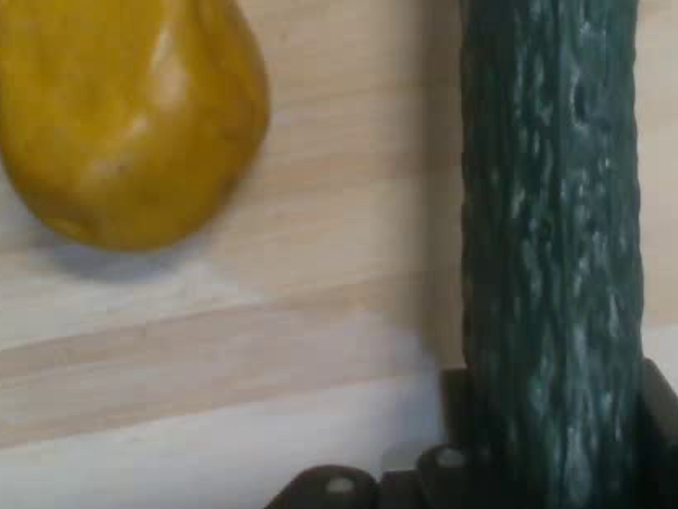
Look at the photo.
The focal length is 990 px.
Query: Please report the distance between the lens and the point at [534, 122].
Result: roughly 160 mm
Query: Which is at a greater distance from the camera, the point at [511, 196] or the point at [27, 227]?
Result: the point at [27, 227]
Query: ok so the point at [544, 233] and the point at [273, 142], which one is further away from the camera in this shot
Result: the point at [273, 142]
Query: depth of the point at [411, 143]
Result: roughly 234 mm
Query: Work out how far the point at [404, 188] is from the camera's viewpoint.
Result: roughly 233 mm
